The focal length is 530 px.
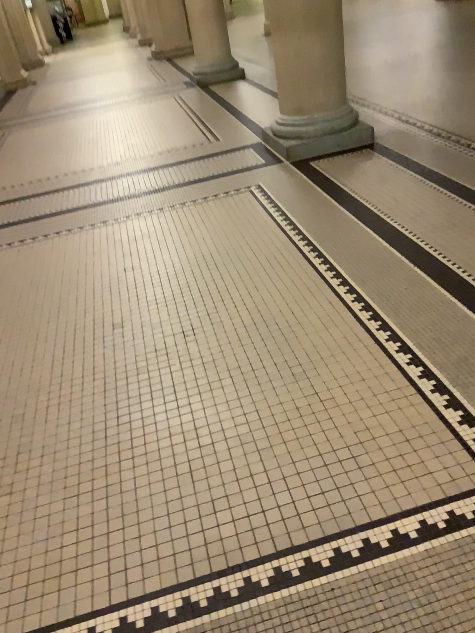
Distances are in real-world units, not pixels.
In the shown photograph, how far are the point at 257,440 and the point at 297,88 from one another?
10.5 feet

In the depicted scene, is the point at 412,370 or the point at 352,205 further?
the point at 352,205

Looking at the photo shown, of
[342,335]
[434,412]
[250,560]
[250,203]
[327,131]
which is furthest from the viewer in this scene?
[327,131]

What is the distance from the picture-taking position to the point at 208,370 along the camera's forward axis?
2110 mm

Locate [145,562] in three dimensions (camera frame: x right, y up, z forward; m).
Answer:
(-0.25, -0.67, 1.44)

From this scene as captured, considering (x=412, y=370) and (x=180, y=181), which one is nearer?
(x=412, y=370)

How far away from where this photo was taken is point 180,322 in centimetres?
245

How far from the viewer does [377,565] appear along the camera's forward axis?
1.32 meters

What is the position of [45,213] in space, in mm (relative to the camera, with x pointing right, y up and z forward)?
(-1502, 808, 4124)

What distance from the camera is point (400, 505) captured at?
1452mm

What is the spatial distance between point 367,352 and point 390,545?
2.67 ft

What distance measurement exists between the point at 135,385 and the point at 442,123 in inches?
145

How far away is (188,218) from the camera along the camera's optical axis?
3.54 metres

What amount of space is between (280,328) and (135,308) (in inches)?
31.1

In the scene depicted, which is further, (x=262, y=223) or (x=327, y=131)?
(x=327, y=131)

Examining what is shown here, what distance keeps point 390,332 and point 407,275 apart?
478 millimetres

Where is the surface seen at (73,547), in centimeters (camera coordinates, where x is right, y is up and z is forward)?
(-47, -66, 152)

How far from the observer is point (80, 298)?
2.83 m

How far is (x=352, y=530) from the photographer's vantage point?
141 cm

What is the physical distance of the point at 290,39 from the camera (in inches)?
152

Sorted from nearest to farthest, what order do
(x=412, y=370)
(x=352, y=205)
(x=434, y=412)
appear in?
1. (x=434, y=412)
2. (x=412, y=370)
3. (x=352, y=205)

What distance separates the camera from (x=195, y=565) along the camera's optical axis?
1.41 meters

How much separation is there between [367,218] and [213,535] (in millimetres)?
2140
